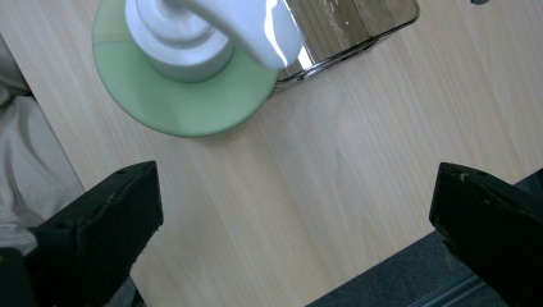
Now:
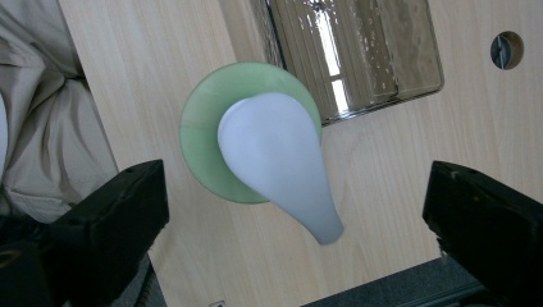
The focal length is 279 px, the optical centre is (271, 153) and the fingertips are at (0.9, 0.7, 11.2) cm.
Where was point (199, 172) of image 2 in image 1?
[129, 101]
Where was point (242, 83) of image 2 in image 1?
out of view
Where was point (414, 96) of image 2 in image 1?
[387, 31]
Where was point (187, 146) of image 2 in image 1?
[106, 69]
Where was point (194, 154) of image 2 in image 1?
[113, 75]
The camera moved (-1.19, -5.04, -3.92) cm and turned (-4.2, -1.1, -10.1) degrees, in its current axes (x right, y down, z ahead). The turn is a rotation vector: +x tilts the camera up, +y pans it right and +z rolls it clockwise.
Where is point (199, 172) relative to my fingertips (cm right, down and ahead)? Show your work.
Same point in image 1: (129, 101)
Lens distortion: small
Corrected for the turn = (129, 101) rotated by (4.2, 1.1, 10.1) degrees = (146, 56)
Shift in y = 56 − 172 = -116 px
Pixels from centre = 56 − 153 = -97 px
Depth = (focal length × move down − pixels from centre × move ahead) / shift = (279 × (-5.04) − (-97) × (-3.92)) / (-116) = (-1406.16 − 380.24) / (-116) = -1786.4 / (-116) = 15.4 cm
Right of the camera = (x − centre x) × depth / focal length = (199 − 271) × 15.4 / 279 = -4.0 cm
Down from the camera = (y − centre y) × depth / focal length = (172 − 153) × 15.4 / 279 = 1.0 cm
From the fingertips = (right, down, depth) − fingertips = (-4.0, 1.0, 15.4) − (0.9, 0.7, 11.2) = (-4.9, 0.3, 4.2) cm
Is that point where the fingertips would close? no
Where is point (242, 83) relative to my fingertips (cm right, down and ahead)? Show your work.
Same point in image 1: out of view, so can't triangulate
Depth by eye ≈ 14.8 cm
Right of the camera = (x − centre x) × depth / focal length = (242 − 271) × 14.8 / 279 = -1.5 cm
Down from the camera = (y − centre y) × depth / focal length = (83 − 153) × 14.8 / 279 = -3.7 cm
From the fingertips = (right, down, depth) − fingertips = (-1.5, -3.7, 14.8) − (0.9, 0.7, 11.2) = (-2.4, -4.4, 3.6) cm
Is that point where the fingertips would close? no
